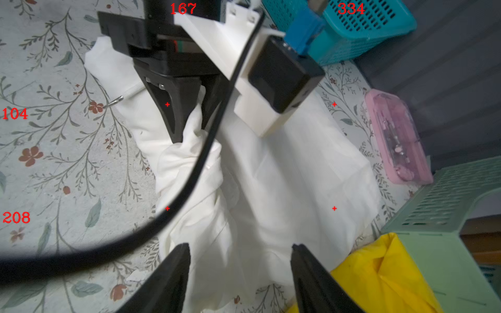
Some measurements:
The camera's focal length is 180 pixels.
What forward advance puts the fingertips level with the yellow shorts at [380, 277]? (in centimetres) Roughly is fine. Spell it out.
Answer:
Nine centimetres
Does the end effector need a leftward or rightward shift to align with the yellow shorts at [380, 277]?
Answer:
Right
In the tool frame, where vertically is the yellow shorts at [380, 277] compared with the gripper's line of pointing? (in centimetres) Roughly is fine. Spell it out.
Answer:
Down by seventeen centimetres
